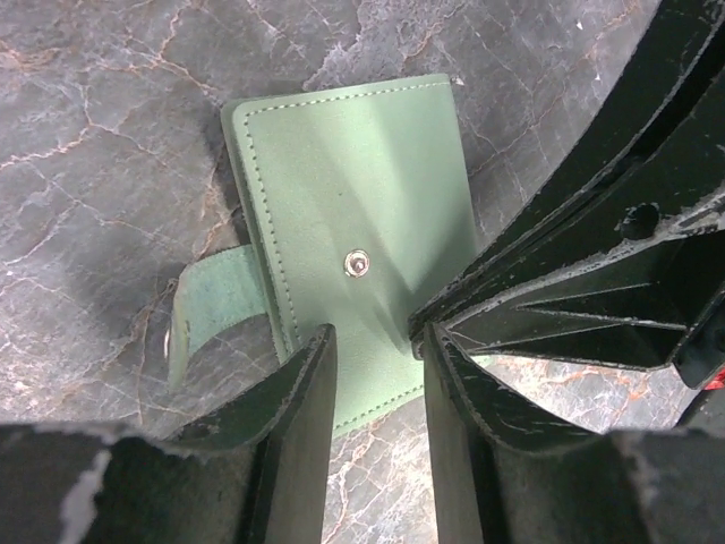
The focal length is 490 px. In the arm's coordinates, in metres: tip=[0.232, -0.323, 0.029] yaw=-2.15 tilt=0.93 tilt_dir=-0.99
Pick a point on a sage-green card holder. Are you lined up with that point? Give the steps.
Sage-green card holder: pixel (348, 155)
Spot straight below the gripper: (363, 329)
Gap right in the image ~ -0.007 m
Gap up in the image ~ 0.054 m
Image right, in the arm's axes = (cos(yaw), sin(yaw)) = (cos(-2.15), sin(-2.15)) = (-0.547, -0.837)
Image up, in the arm's axes = (-sin(yaw), cos(yaw)) = (0.837, -0.547)
Move = gap right * image right + gap up * image up = -0.007 * (-0.547, -0.837) + 0.054 * (0.837, -0.547) = (0.049, -0.024) m
Goal = tip + move = (0.232, -0.323) + (0.049, -0.024) = (0.281, -0.347) m
Distance to move = sqrt(0.049**2 + (-0.024)**2) = 0.055 m
Lined up (within 0.02 m)? 0.055 >= 0.02, so no
